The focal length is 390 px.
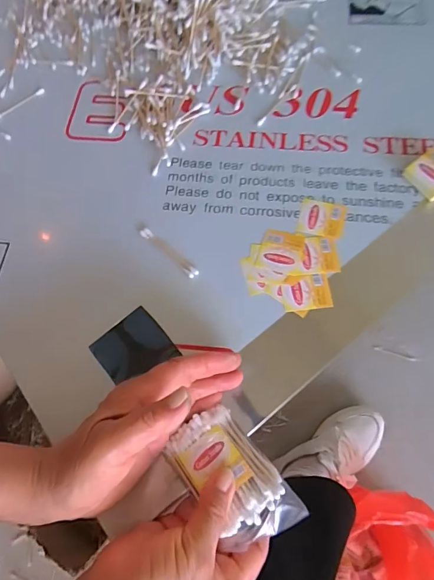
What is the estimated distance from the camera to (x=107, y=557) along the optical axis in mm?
250

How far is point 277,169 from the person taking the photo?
0.413m

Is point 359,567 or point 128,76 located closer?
point 128,76

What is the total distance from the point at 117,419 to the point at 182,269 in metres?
0.165

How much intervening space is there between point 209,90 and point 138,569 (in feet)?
1.512

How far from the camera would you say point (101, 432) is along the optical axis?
0.780 ft

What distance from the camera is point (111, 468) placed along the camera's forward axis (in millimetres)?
231

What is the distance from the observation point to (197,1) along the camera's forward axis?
0.434m

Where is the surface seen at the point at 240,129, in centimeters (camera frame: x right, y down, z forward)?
(2.7, -17.8, 43.7)

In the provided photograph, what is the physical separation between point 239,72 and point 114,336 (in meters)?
0.341

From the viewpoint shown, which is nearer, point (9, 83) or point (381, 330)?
point (9, 83)

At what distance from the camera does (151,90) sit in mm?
447

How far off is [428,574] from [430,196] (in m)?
0.513

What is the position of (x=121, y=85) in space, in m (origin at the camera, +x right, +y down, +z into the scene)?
(-0.113, -0.241, 0.465)

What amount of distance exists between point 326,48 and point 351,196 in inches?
8.32

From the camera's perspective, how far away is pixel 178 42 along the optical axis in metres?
0.480

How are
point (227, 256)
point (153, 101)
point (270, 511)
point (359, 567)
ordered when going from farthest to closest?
point (359, 567)
point (153, 101)
point (227, 256)
point (270, 511)

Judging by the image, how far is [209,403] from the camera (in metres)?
0.313

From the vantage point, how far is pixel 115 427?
23.8 centimetres

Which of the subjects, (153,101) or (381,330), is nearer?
(153,101)

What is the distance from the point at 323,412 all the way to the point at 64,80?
2.209 feet

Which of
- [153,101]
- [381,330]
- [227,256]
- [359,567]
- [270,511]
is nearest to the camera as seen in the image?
[270,511]

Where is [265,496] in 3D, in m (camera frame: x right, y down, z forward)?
(0.034, 0.143, 0.273)
